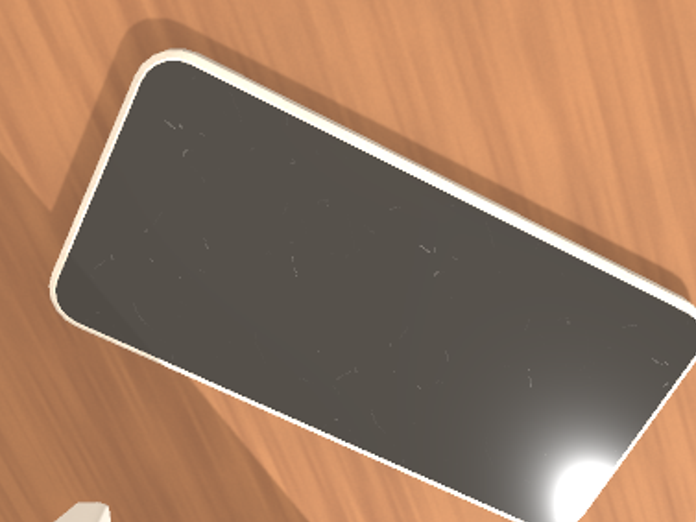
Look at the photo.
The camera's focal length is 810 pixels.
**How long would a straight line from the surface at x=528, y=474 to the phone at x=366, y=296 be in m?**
0.065 m.

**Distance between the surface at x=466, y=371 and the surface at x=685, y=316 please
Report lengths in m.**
0.053 m.

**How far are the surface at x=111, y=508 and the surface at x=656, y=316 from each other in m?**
0.151 m.

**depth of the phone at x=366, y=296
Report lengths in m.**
0.192 m.

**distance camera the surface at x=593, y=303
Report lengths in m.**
0.194 m.

